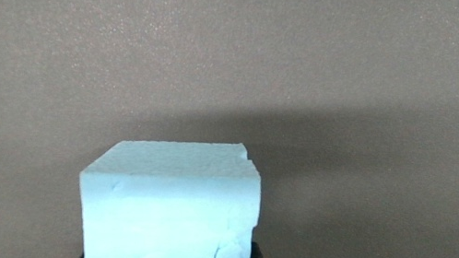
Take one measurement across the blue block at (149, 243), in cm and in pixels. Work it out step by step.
Real size ≈ 5.2 cm
Opposite edges: (84, 242), (250, 247)
Apparent size = √((250 − 84)² + (247 − 242)²) = 166 px
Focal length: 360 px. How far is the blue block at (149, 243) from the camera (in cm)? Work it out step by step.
Distance = focal length × real size / apparent size = 360 × 5.2 / 166 = 11.3 cm
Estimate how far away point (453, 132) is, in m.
0.16
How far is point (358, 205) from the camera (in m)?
0.17
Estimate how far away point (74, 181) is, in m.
0.17
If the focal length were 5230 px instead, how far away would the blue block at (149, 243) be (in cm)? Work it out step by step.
Distance = focal length × real size / apparent size = 5230 × 5.2 / 166 = 163.8 cm
